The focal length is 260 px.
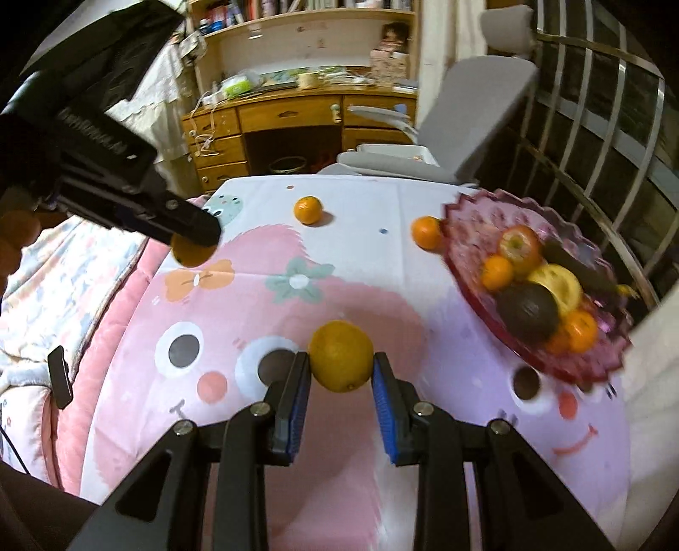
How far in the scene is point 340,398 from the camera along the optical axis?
0.687 ft

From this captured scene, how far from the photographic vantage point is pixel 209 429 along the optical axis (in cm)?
6.8

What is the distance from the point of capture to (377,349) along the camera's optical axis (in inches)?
9.36

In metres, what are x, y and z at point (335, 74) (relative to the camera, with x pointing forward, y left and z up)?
(1.056, 0.026, 1.201)

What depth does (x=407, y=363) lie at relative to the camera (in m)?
0.227

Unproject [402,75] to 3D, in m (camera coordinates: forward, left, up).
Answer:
(1.022, -0.345, 1.196)

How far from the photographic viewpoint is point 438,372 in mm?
219

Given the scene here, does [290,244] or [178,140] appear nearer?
[290,244]

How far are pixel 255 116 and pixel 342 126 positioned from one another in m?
0.417

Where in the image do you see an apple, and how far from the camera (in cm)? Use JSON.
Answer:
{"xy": [519, 246], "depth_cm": 24.3}

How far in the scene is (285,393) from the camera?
0.086 metres

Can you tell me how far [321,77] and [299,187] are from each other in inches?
38.01

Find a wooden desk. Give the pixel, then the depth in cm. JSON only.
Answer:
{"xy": [297, 115], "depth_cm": 96.4}

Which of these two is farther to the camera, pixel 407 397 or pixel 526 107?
pixel 526 107

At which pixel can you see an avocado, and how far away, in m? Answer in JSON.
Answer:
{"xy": [528, 312], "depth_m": 0.184}

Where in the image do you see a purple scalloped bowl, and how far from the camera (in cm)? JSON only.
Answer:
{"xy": [471, 212], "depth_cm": 28.2}

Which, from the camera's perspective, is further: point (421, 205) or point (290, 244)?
point (421, 205)

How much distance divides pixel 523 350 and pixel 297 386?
0.534 ft

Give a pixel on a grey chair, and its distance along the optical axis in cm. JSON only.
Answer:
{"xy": [480, 110], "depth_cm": 43.0}

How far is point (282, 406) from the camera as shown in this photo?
3.09 inches

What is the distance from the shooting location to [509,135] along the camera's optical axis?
617 millimetres

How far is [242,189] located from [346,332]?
43.2 cm
